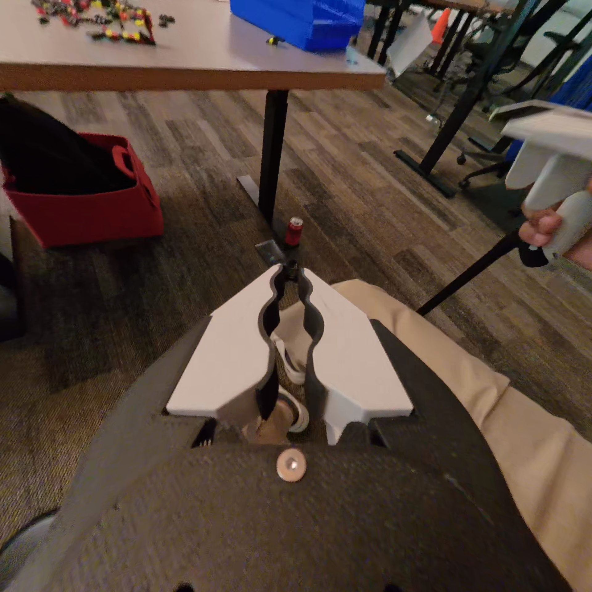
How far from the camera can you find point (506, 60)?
2.54 m

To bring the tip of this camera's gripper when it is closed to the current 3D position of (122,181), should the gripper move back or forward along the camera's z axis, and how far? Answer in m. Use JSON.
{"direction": "forward", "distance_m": 0.817}

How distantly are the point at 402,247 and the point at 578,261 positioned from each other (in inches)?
46.72

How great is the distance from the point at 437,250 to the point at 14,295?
185.0 centimetres

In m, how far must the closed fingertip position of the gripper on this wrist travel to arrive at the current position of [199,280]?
0.95

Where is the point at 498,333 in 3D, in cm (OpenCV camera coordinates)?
(94.1, 17.3, 115.6)

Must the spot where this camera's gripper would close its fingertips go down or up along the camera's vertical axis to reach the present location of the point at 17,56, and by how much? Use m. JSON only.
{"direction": "up", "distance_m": 0.307}

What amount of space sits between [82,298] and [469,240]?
1954 millimetres

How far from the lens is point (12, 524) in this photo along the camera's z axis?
57.7 cm

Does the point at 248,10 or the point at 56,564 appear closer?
the point at 56,564

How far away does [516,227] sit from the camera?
5.479 feet

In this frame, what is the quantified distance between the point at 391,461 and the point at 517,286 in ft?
5.81

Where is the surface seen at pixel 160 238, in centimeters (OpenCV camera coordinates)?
(-59.7, -25.5, 109.5)

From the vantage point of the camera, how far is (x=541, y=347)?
3.796 ft

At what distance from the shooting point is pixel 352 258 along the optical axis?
1251 mm

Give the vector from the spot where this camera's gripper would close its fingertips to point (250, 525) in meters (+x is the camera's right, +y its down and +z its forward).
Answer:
(-0.008, 0.054, -0.110)

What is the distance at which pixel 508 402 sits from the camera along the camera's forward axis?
1.168 feet

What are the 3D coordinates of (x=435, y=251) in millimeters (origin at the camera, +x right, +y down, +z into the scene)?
(785, -252, 1397)

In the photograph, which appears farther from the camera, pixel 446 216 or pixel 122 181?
pixel 446 216

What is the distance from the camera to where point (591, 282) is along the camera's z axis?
1498 millimetres

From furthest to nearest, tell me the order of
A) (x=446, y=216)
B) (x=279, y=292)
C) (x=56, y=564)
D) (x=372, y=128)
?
1. (x=372, y=128)
2. (x=446, y=216)
3. (x=279, y=292)
4. (x=56, y=564)

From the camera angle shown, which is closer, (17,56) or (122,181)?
(17,56)

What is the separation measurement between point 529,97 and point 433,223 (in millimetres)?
850

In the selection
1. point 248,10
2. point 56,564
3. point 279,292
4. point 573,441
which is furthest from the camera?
point 248,10

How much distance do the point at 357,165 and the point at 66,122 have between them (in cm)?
176.7

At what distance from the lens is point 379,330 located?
9.0cm

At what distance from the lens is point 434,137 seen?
2274mm
